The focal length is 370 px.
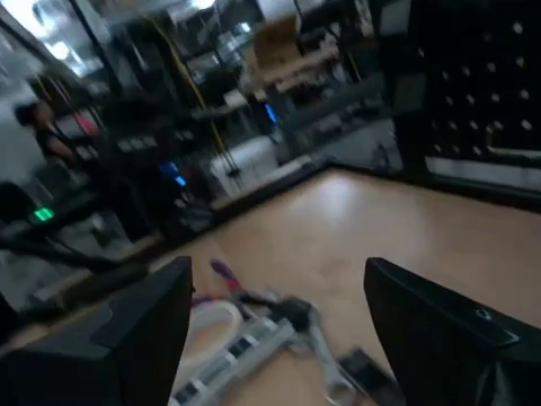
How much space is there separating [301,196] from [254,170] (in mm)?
1761

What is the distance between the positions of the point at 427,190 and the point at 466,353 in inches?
20.49

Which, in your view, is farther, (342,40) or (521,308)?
(342,40)

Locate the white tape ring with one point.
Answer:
(210,327)

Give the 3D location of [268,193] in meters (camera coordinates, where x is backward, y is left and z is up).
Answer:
(-0.790, 0.005, 0.020)

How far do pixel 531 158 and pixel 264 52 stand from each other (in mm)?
2149

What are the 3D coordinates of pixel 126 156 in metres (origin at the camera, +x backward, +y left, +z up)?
(-0.547, 0.221, 0.072)

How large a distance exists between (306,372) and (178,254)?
443mm

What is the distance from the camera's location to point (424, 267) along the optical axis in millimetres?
391

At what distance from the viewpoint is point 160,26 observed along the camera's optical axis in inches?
50.46

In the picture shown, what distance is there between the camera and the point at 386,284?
3.79 inches

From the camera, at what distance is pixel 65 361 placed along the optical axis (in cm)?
4.4

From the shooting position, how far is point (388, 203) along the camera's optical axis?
555mm

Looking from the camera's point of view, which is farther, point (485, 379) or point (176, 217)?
point (176, 217)

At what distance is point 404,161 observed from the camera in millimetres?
606

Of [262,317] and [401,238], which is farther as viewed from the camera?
[401,238]

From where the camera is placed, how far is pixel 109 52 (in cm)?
111.1

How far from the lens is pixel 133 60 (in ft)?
3.85
